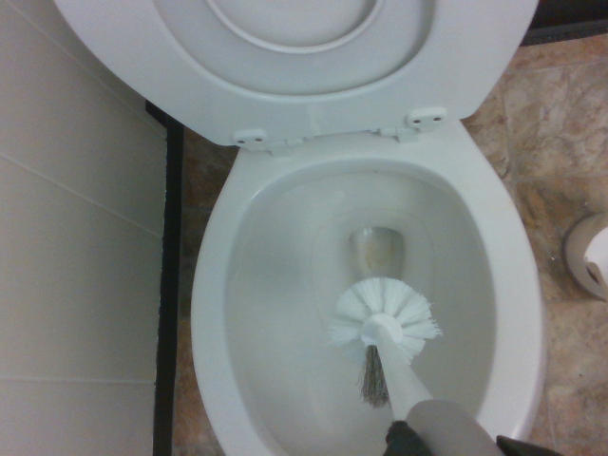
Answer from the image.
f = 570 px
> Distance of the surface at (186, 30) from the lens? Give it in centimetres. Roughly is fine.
It's roughly 45 cm from the lens.
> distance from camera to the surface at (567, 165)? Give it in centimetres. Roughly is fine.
92 cm.
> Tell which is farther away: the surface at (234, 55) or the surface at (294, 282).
That's the surface at (294, 282).
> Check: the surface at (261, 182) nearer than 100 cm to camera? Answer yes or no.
Yes.
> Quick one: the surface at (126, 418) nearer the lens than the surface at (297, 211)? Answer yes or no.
No.
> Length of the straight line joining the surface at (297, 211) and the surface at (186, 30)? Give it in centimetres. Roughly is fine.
Straight line: 32 cm.
